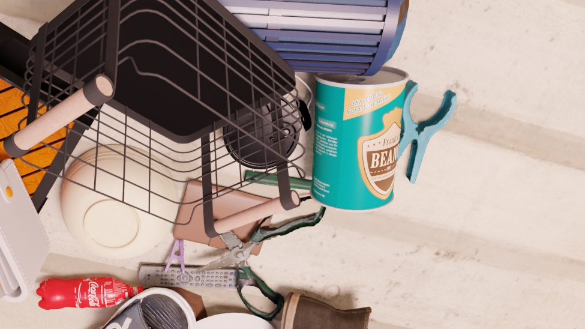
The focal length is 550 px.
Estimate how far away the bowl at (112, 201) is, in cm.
67.9
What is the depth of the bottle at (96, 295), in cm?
75.2
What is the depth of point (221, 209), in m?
0.716
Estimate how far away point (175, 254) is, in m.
0.734
